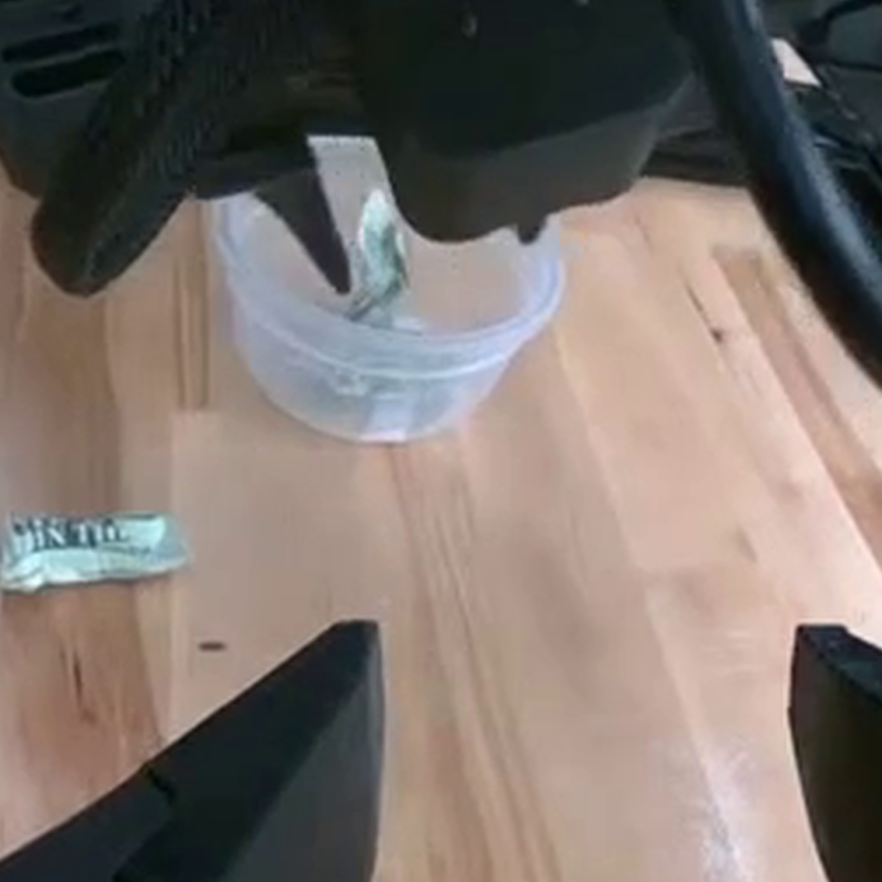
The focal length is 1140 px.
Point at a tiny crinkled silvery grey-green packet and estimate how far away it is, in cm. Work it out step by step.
Position in the image: (120, 544)
Opposite edges: (1, 553), (187, 553)
Span in the image = 187 - 1 = 186 px
Physical span ≈ 4.5 cm
Depth = focal length · physical span / span in the image = 1140 · 4.5 / 186 = 27.6 cm
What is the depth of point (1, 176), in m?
0.39
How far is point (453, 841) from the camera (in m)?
0.26
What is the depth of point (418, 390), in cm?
31.8
